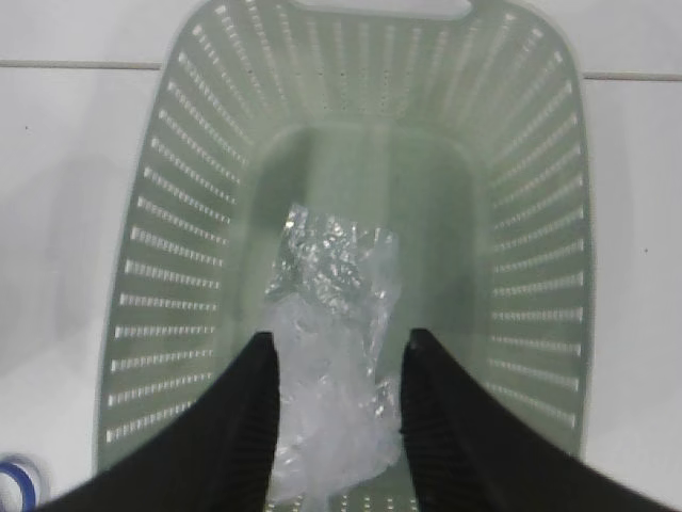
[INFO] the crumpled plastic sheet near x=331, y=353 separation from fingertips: 14 cm.
